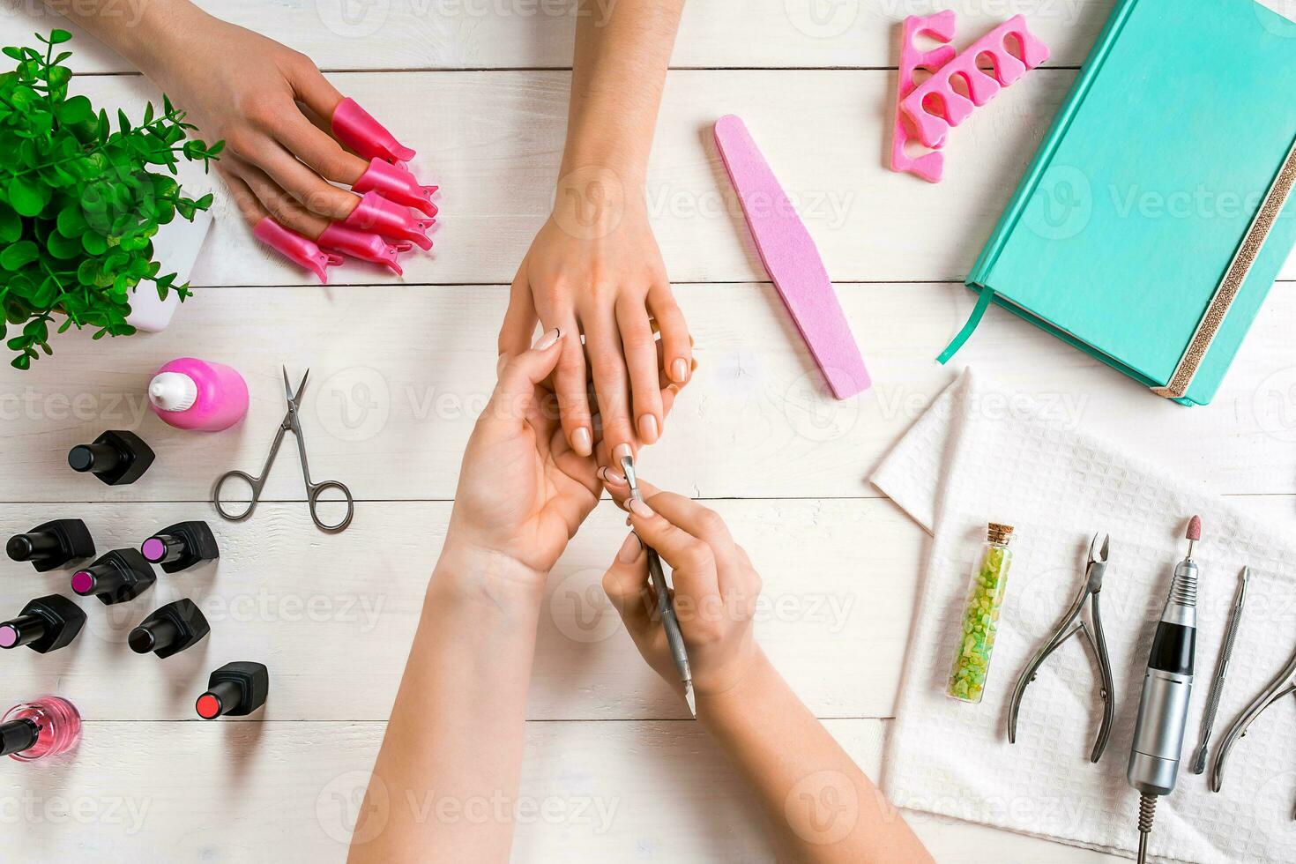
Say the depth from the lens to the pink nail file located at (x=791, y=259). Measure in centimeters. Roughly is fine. 57 cm.
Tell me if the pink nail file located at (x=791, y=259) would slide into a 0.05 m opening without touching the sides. Yes.
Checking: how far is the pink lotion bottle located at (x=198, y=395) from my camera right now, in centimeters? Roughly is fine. 53 cm.
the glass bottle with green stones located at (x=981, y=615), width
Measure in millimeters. 21 mm.
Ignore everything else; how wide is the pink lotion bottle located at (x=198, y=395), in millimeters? 38 mm.
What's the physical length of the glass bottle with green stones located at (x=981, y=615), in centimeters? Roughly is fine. 10 cm.
